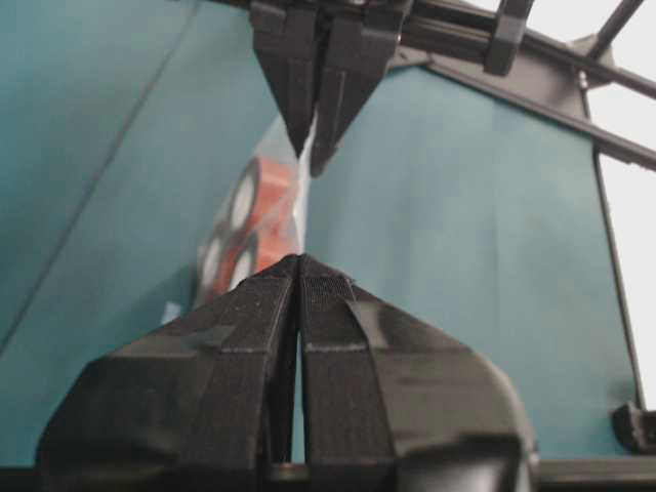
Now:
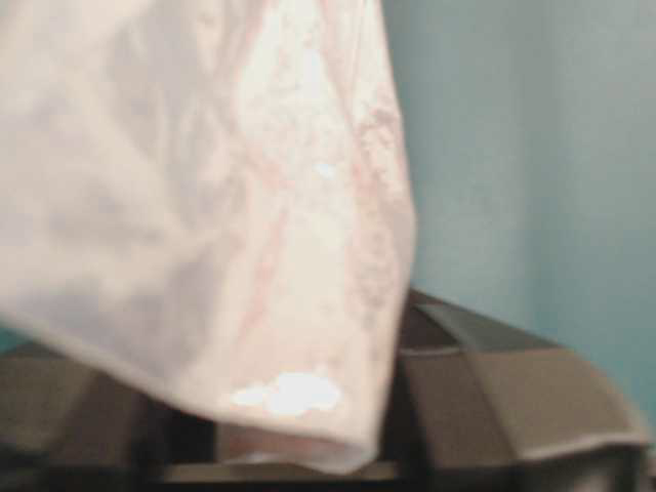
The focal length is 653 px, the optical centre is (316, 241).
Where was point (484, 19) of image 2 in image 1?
[383, 225]
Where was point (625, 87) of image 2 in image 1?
[449, 275]
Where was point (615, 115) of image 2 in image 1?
[440, 287]
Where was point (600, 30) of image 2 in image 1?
[443, 243]
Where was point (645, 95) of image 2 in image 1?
[458, 281]
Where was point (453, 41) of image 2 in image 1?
[364, 233]
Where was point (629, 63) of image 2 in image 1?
[454, 263]
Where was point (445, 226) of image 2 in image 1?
hidden
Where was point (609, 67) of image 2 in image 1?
[443, 263]
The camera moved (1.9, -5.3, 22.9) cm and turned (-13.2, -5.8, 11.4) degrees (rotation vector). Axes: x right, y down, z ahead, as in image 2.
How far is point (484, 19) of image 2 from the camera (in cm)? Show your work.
In image 1: (383, 225)
Lens distortion: small
Corrected for the turn = (383, 225) rotated by (13.2, 5.8, -11.4) degrees = (434, 50)
Parallax in x = 434 - 484 = -50 px
Pixels from centre = 434 - 316 = 118 px
Depth = (focal length * move right - pixels from centre * move ahead) / parallax = (653 * 1.9 - 118 * 22.9) / (-50) = (1240.7 - 2702.2) / (-50) = -1461.5 / (-50) = 29.2 cm
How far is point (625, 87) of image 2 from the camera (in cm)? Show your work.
In image 1: (449, 275)
Lens distortion: small
Corrected for the turn = (449, 275) rotated by (13.2, 5.8, -11.4) degrees = (512, 88)
Parallax in x = 512 - 625 = -113 px
Pixels from centre = 512 - 316 = 196 px
Depth = (focal length * move right - pixels from centre * move ahead) / parallax = (653 * 1.9 - 196 * 22.9) / (-113) = (1240.7 - 4488.4) / (-113) = -3247.7 / (-113) = 28.7 cm
